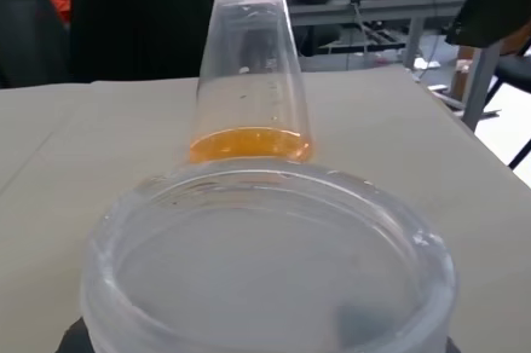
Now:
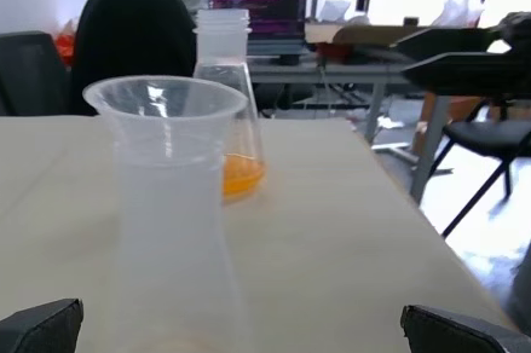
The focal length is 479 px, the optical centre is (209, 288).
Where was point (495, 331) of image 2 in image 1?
on the gripper
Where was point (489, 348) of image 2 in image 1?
on the gripper
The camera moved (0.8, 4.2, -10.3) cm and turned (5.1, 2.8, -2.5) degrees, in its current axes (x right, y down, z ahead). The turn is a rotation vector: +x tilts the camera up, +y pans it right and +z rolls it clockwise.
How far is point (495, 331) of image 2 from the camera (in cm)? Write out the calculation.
Match in image 1: it moves with the camera, so can't triangulate
Depth ≈ 7.7 cm
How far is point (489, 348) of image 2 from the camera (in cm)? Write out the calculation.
Match in image 1: it moves with the camera, so can't triangulate
Depth ≈ 7.3 cm
